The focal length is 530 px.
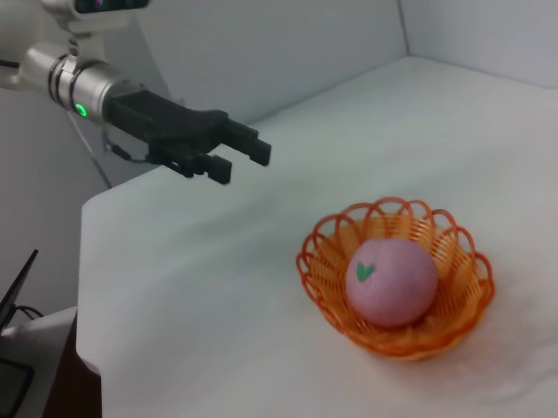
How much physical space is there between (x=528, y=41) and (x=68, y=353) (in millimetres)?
785

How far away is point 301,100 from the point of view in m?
0.904

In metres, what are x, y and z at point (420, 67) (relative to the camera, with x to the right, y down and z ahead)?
(0.218, -0.229, 0.850)

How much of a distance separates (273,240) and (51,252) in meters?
0.816

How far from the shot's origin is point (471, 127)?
614 mm

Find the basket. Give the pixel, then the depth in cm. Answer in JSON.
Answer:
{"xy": [462, 262], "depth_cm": 38.4}

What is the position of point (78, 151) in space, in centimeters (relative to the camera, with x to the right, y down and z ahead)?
(-43.0, -12.4, 111.2)

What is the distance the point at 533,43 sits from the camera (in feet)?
2.044

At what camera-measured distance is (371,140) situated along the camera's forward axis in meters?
0.677

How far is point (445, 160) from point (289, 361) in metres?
0.296

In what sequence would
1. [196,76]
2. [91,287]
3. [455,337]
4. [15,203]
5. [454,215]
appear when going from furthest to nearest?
[15,203] > [196,76] > [91,287] > [454,215] > [455,337]

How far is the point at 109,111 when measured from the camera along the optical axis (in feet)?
1.496

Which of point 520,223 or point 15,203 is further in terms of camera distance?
point 15,203

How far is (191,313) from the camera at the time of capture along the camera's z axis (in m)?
0.490

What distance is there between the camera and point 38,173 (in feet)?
3.636

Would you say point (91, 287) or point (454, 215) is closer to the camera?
point (454, 215)

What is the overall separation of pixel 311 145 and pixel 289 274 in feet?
0.936

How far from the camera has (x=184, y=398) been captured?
15.76 inches
